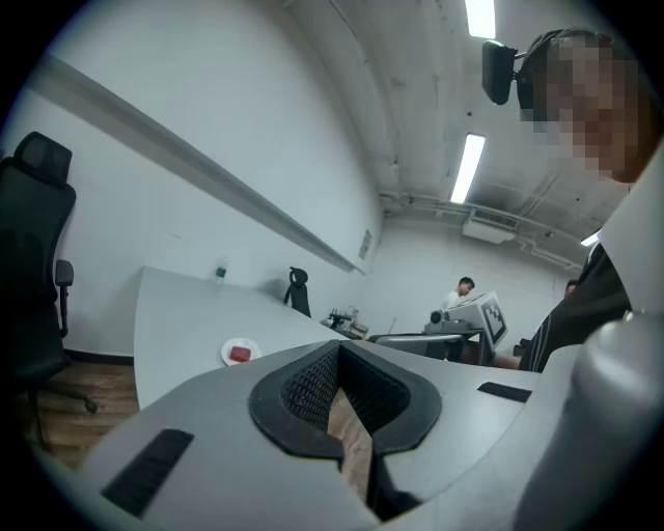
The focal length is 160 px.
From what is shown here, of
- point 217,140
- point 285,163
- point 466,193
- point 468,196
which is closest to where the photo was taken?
point 217,140

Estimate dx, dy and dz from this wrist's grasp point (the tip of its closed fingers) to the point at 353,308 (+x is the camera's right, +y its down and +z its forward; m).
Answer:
(0.415, 0.914, 3.218)

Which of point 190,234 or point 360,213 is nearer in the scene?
point 190,234

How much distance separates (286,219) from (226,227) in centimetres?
59.6

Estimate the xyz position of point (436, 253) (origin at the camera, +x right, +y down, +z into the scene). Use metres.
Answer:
(2.193, -0.230, 3.011)

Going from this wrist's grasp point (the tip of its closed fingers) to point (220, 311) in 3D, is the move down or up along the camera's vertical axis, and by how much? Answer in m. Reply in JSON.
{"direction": "down", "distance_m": 0.172}

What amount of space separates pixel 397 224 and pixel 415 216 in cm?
46.7

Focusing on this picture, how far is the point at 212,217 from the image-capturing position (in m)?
0.912

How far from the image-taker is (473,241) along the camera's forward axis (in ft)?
8.777

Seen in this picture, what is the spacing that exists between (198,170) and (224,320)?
0.948 metres

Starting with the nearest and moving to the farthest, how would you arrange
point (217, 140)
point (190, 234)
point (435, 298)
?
1. point (217, 140)
2. point (190, 234)
3. point (435, 298)

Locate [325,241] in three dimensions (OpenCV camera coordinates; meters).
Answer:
(-0.104, -0.283, 1.892)

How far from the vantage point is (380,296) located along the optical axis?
3.372 m

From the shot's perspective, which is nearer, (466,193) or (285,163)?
(285,163)

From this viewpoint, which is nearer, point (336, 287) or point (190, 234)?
point (190, 234)

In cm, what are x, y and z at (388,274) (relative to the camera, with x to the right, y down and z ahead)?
(122.6, 22.6, 340.2)

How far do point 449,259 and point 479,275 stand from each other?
710 mm

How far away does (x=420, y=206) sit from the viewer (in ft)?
9.226

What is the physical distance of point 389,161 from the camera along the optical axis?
6.986ft

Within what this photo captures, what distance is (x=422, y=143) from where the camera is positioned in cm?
165.7

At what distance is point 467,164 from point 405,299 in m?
2.626

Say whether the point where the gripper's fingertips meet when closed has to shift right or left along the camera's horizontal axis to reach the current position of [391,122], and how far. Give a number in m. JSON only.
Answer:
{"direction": "right", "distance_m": 0.724}

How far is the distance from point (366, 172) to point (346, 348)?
2.803m

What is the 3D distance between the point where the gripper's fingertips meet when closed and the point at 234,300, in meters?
0.991

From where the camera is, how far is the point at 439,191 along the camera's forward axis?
7.769 ft

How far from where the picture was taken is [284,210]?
4.166ft

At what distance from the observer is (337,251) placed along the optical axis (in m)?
2.194
